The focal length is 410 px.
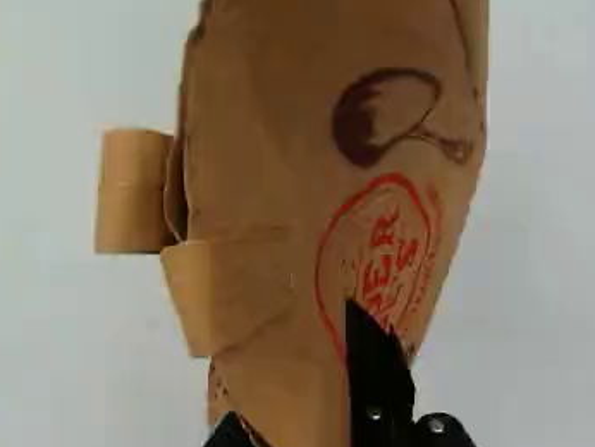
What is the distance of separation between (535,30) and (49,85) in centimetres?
79.0

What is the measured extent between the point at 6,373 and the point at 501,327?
0.77m

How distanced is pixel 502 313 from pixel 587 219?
20.4 centimetres

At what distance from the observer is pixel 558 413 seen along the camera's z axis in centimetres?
58.4

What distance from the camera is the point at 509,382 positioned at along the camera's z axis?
23.48 inches

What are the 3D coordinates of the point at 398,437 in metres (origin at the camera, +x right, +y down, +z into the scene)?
(0.030, 0.064, 0.116)

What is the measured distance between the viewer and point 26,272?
0.68 m

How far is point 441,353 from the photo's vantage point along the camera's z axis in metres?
0.61

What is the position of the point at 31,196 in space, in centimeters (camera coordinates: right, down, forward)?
(-41.5, -3.9, 69.2)

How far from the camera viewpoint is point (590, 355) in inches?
23.18

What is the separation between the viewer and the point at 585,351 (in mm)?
590

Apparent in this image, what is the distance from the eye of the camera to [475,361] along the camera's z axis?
1.984 ft

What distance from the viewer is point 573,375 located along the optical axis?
23.15 inches

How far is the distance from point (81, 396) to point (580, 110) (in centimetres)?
90.8

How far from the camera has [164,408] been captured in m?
0.64

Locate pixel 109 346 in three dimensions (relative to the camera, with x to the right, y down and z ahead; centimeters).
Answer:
(-29.0, 19.3, 65.8)

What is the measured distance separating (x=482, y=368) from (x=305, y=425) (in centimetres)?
58.7
